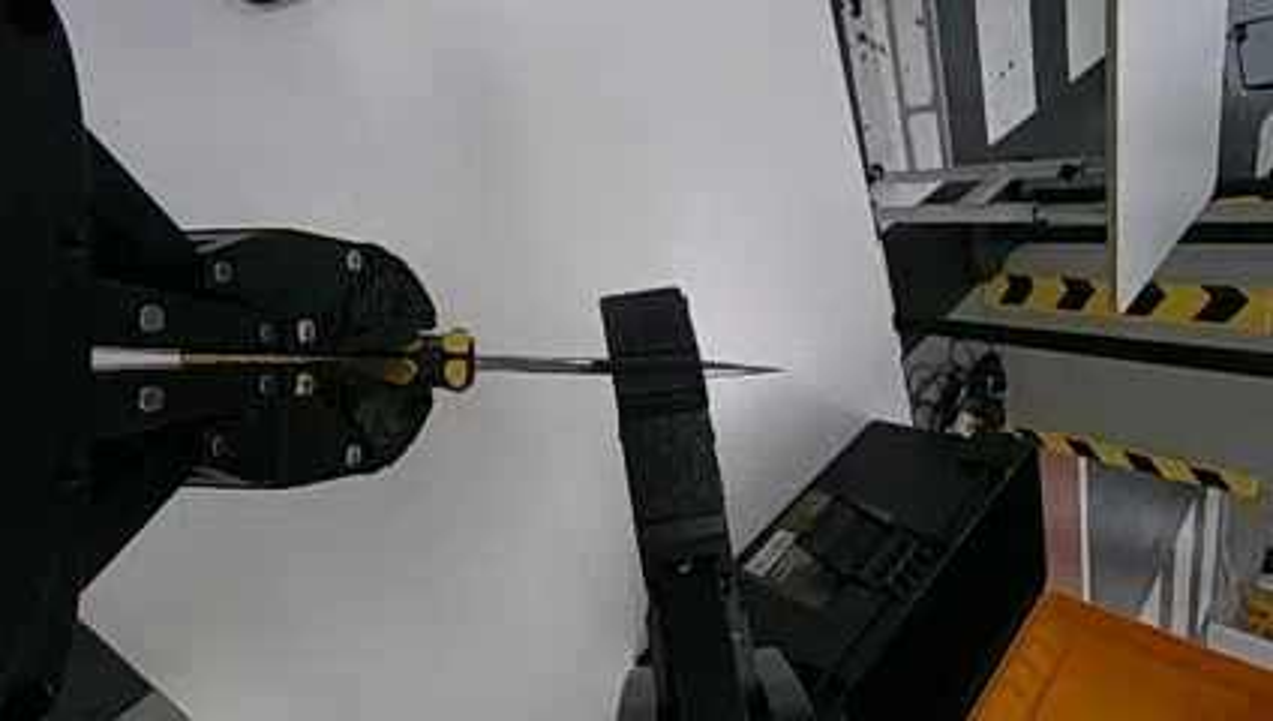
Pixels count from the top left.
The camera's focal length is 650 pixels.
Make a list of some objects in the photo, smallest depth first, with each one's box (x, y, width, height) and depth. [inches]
- white board: [60, 0, 847, 721]; 14.7 in
- black plastic box: [739, 424, 306, 297]; 18.0 in
- orange plastic bin: [973, 595, 300, 126]; 22.7 in
- white board: [1108, 0, 120, 309]; 41.6 in

